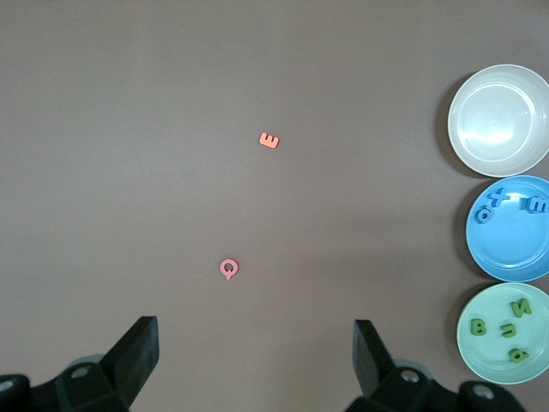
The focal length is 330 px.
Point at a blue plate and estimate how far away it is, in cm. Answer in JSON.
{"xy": [508, 219], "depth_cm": 62.2}
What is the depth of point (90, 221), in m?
0.63
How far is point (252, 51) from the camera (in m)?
0.60
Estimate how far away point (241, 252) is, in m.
0.64
